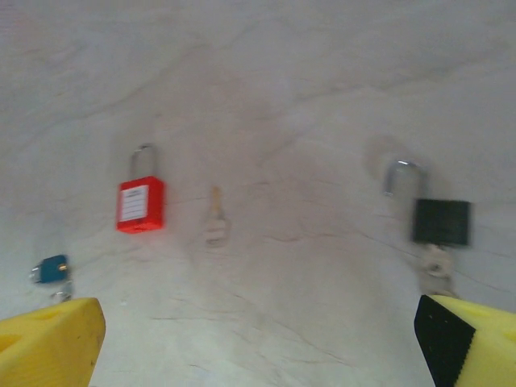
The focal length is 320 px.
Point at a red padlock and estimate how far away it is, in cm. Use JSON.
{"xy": [141, 203], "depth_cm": 27.7}
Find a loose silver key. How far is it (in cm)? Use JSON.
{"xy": [215, 222], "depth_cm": 26.7}
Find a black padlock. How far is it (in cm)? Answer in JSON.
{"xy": [441, 222], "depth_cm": 19.6}
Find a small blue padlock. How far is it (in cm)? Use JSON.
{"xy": [52, 268], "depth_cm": 30.5}
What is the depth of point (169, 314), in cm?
25.6
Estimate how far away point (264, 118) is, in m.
0.283
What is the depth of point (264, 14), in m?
0.324
